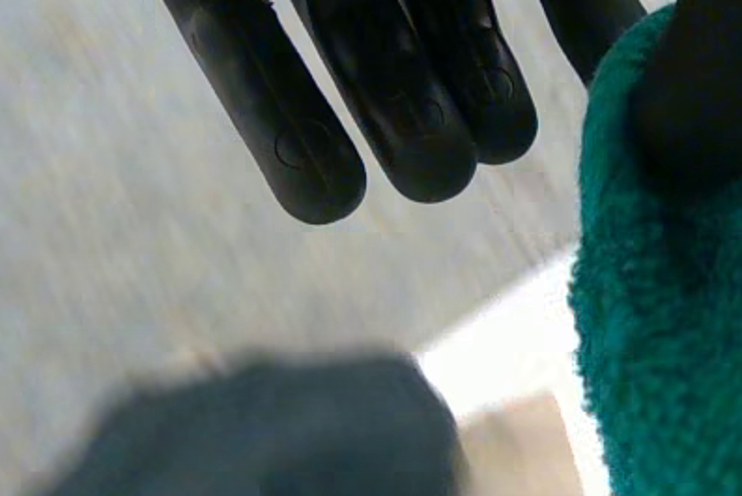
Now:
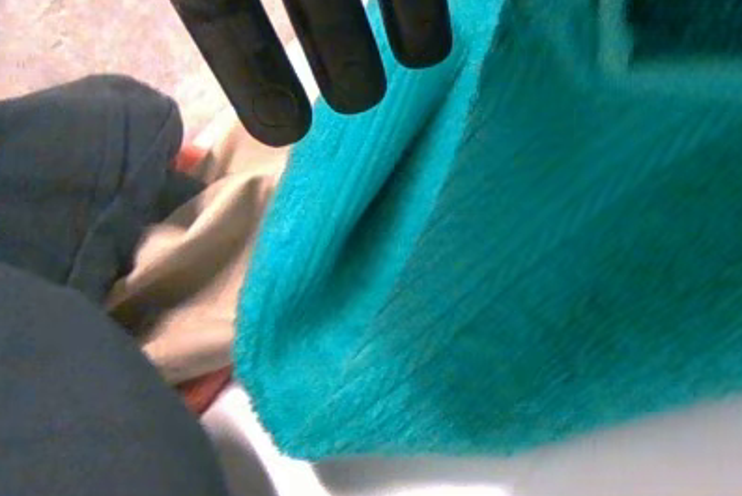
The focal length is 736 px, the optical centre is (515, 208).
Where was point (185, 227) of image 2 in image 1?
out of view
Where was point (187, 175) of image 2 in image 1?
[445, 472]
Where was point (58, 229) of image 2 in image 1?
out of view
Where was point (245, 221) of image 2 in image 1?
out of view
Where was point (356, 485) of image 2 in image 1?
out of view
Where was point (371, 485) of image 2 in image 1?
out of view
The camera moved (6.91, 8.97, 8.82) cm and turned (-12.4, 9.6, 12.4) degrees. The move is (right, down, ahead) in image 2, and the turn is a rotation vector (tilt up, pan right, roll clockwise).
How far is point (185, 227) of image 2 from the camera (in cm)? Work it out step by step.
Match in image 1: out of view, so can't triangulate
Estimated depth ≈ 29.9 cm
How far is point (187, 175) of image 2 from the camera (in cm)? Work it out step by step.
Match in image 1: (445, 472)
Lens distortion: small
With the camera's turn undone = (445, 472) rotated by (12.4, -9.6, -12.4) degrees = (366, 329)
Shift in x = 366 − 187 = 179 px
Pixels from centre = 366 − 515 = -149 px
Depth = (focal length × move right − pixels from centre × move ahead) ÷ shift = (736 × 6.91 − (-149) × 8.82) ÷ 179 = (5085.76 − (-1314.18)) ÷ 179 = 6399.94 ÷ 179 = 35.8 cm
